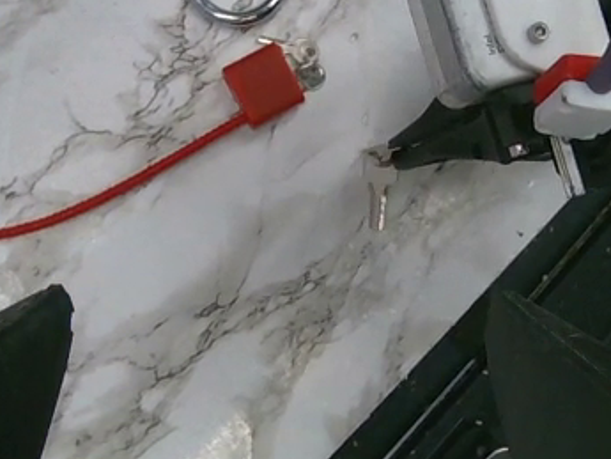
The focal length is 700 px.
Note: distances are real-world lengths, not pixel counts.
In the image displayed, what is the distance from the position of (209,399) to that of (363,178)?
14.1cm

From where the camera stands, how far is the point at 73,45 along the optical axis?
0.346 metres

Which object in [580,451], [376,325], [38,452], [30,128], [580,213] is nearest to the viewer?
[580,451]

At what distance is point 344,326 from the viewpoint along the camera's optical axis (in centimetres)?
37.0

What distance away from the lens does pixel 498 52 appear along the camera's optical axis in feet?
0.608

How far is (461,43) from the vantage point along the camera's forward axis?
7.32 inches

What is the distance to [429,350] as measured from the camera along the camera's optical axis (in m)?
0.378

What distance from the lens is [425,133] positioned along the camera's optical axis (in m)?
0.322

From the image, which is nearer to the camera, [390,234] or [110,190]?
[110,190]

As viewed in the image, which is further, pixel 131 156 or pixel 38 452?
pixel 131 156

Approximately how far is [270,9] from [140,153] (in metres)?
0.099

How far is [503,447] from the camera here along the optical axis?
0.381 m

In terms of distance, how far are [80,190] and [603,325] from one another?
298 mm

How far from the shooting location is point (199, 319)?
1.170 ft

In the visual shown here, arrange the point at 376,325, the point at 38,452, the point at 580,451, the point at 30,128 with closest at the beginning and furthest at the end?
the point at 580,451
the point at 38,452
the point at 30,128
the point at 376,325

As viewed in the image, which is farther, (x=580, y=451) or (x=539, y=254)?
(x=539, y=254)

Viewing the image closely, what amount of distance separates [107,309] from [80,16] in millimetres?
147

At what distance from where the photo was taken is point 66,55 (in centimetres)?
34.6

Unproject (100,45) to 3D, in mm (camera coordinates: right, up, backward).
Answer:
(-104, 93, -349)

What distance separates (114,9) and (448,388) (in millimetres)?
269

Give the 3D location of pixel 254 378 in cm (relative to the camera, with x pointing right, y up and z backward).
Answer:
(-2.7, -7.7, -36.1)

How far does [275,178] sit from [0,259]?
0.142m

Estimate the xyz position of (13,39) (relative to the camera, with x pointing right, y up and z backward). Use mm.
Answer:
(-145, 94, -341)
